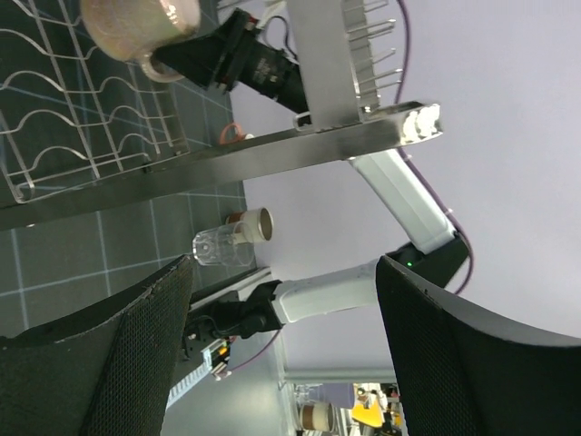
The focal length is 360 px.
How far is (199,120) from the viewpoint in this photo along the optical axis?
738 millimetres

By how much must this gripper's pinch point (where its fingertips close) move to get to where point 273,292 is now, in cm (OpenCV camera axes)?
(-2.6, 10.4, 45.7)

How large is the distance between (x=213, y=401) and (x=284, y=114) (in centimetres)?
67.1

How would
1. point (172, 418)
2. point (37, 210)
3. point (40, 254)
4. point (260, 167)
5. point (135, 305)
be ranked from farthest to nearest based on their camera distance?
1. point (172, 418)
2. point (40, 254)
3. point (37, 210)
4. point (260, 167)
5. point (135, 305)

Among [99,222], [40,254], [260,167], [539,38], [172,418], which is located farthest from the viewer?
[539,38]

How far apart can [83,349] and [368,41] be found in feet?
1.429

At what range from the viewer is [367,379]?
0.884 meters

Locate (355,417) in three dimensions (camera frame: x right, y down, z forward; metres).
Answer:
(0.261, 0.803, 1.440)

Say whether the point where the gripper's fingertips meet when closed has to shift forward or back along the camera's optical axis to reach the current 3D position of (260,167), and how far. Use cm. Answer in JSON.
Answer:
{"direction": "forward", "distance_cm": 8.9}

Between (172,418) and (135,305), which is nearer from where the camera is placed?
(135,305)

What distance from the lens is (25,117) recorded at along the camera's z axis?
1.265 ft

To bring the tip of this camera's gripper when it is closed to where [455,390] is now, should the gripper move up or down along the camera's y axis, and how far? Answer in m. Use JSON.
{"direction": "down", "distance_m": 0.019}

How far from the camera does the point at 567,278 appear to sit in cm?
75.2

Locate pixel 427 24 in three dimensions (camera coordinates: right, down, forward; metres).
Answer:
(0.311, -0.448, 0.806)

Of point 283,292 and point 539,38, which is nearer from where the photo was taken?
point 283,292

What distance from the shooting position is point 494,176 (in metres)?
0.783

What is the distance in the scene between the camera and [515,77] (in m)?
0.758

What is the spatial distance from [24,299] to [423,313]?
0.415 metres

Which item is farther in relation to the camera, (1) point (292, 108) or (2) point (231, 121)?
(2) point (231, 121)

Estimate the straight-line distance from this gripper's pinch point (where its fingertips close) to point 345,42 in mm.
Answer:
132

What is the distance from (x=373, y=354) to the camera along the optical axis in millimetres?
886

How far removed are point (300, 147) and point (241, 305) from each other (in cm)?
46.4

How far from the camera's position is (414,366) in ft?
0.332

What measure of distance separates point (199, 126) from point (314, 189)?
326 millimetres

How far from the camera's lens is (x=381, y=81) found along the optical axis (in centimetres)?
85.0

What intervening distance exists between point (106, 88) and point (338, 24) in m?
0.434

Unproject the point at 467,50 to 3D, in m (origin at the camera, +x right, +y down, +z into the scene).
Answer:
(0.391, -0.377, 0.784)
